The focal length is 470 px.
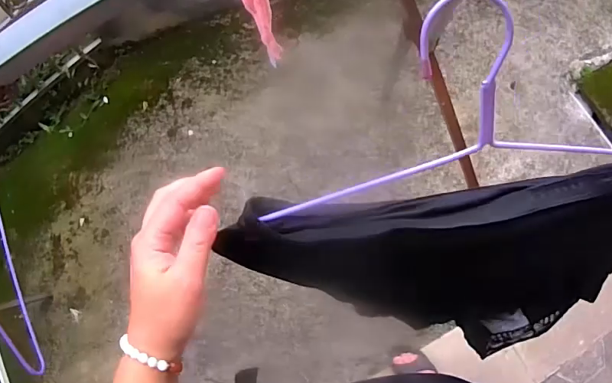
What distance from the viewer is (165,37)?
1.91 meters

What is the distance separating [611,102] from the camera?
1610 millimetres

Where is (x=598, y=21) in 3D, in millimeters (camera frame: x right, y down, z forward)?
(1334, -789, 1778)

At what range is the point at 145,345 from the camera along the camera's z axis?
1.039 feet

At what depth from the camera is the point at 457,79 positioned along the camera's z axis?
1728 mm

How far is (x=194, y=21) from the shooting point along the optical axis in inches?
75.77

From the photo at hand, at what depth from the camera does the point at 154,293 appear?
317 mm

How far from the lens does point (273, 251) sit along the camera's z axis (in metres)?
0.39

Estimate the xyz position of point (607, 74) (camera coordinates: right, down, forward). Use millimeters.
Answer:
(1266, -494, 1664)

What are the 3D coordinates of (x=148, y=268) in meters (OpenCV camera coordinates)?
(-0.114, 0.055, 0.323)

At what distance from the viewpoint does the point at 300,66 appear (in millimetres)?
1797

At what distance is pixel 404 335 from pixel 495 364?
29.2cm

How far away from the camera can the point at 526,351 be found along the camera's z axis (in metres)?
1.25
